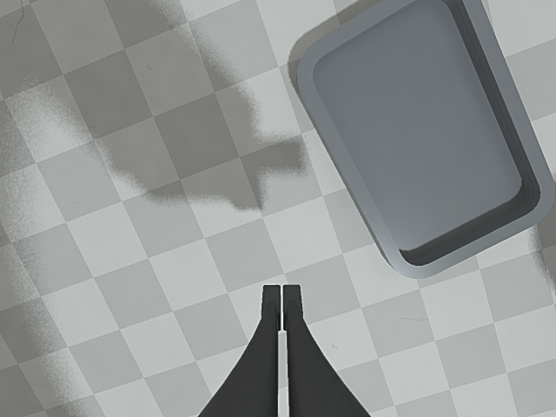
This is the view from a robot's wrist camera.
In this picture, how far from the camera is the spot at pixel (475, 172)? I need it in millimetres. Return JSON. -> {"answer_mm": 158}
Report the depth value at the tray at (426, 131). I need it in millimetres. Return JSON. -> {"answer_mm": 154}
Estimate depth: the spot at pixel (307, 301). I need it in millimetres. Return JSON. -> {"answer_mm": 176}
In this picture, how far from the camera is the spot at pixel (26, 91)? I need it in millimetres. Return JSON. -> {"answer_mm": 157}
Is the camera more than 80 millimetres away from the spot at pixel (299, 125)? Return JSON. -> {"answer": true}
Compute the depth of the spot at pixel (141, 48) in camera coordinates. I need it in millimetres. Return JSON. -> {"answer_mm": 152}
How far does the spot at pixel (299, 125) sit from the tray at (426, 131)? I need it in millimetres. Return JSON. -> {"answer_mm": 69}
